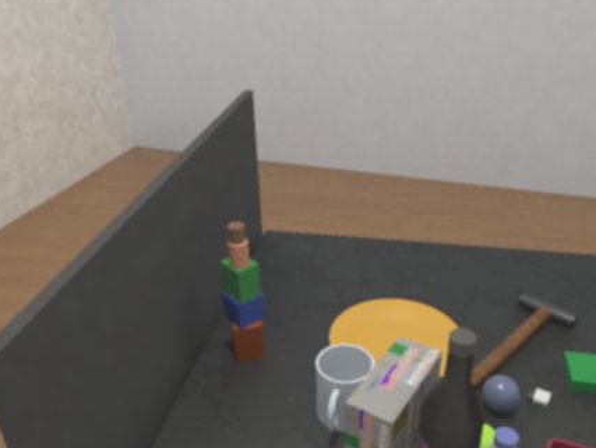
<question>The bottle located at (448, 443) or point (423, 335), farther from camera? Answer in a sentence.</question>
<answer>Between point (423, 335) and the bottle located at (448, 443), the one that lies farther from the camera is point (423, 335).</answer>
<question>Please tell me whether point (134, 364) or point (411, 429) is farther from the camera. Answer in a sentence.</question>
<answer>Depth comparison of point (134, 364) and point (411, 429): the farther is point (134, 364).</answer>
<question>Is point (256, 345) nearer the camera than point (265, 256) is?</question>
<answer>yep</answer>
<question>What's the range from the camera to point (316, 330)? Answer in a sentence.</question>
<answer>The z-distance from the camera to point (316, 330) is 116.4 cm.</answer>
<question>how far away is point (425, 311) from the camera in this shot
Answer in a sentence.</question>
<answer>The estimated depth of point (425, 311) from the camera is 117.9 cm.</answer>
